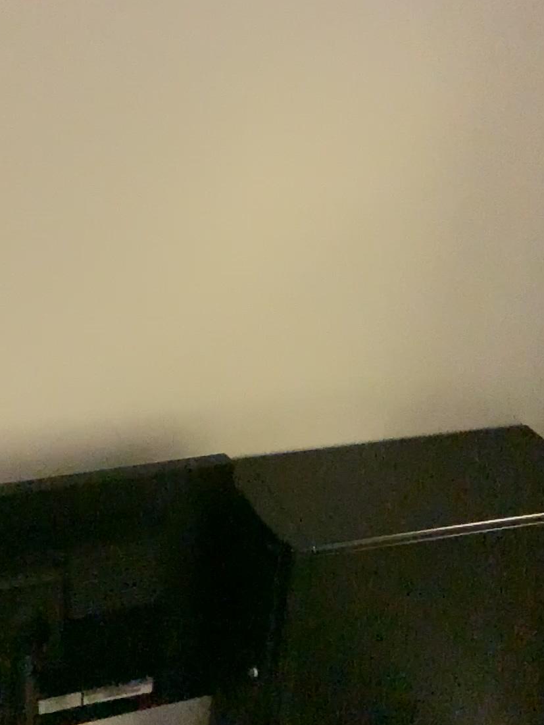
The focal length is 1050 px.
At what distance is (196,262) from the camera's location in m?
1.22

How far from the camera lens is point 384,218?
4.21 ft

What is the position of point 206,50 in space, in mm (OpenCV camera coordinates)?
(-70, -333, 1117)

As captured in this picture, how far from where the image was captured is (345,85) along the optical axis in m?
1.19

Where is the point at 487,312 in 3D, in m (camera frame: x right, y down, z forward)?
(0.29, -0.07, 1.41)

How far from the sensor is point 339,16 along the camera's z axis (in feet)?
3.80

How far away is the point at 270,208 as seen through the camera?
4.01 ft

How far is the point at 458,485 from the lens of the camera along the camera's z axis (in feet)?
4.76

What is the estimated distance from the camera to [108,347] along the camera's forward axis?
122 cm

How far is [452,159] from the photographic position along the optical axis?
4.22 feet

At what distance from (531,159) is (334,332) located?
328 mm

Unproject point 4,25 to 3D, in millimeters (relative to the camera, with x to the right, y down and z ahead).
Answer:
(-265, -334, 1027)

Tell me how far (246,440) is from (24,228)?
408 mm

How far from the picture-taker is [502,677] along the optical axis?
1543 millimetres
